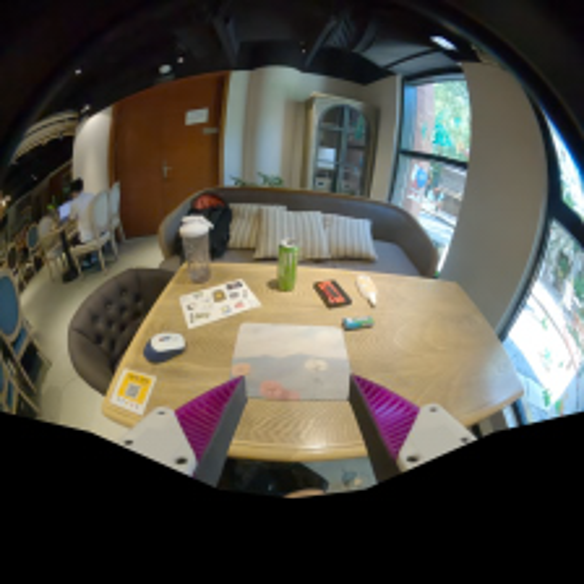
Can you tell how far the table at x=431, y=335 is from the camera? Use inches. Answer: The depth is 22.6in.
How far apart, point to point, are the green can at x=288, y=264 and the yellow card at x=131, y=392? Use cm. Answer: approx 53.9cm
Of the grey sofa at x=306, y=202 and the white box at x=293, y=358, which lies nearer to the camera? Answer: It looks like the white box is nearer.
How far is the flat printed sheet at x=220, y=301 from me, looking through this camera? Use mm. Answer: The depth is 644mm.
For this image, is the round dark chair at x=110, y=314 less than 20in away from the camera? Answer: Nope
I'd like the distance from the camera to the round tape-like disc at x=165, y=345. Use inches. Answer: It's about 17.9in away.
